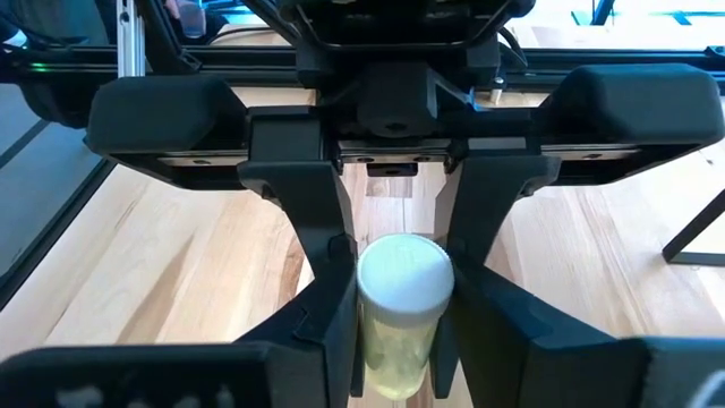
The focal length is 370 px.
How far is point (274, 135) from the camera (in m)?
0.109
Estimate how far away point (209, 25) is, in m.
0.528
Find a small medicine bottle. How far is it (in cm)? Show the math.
Position in the image: (403, 264)
Edge pixels: (363, 316), (440, 316)
Size in pixels = 440 - 363 = 77 px
Real size ≈ 2.0 cm
Distance from the camera = focal length × real size / size in pixels = 370 × 2.0 / 77 = 9.6 cm
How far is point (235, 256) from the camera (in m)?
0.307
